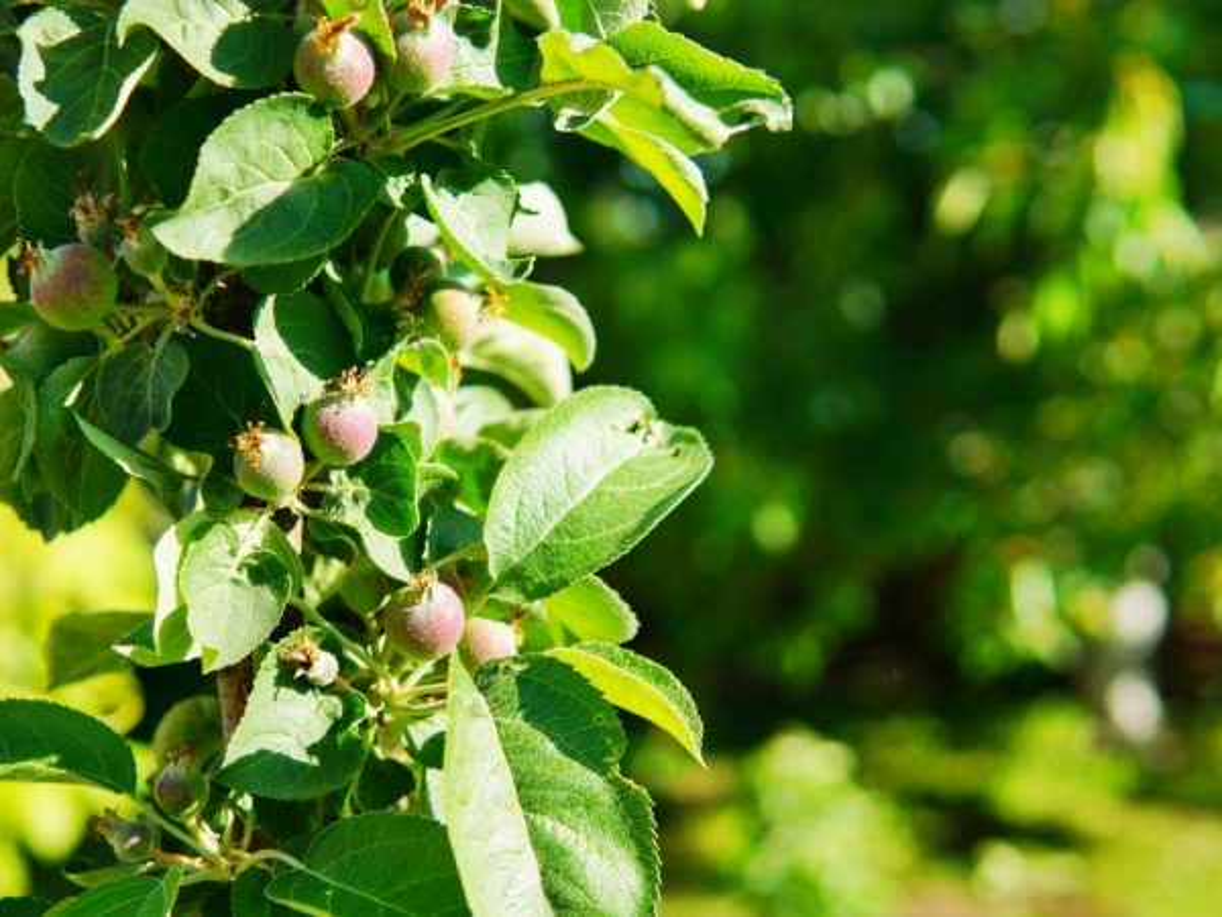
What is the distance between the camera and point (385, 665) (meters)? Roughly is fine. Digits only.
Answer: 0.59
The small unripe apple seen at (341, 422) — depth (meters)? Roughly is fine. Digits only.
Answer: 0.55
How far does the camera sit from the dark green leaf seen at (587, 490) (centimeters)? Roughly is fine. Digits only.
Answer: 61
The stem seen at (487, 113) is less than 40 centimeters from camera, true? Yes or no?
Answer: no
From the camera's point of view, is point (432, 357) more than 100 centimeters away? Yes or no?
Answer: no
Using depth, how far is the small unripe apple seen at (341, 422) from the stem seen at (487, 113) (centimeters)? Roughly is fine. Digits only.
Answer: 9
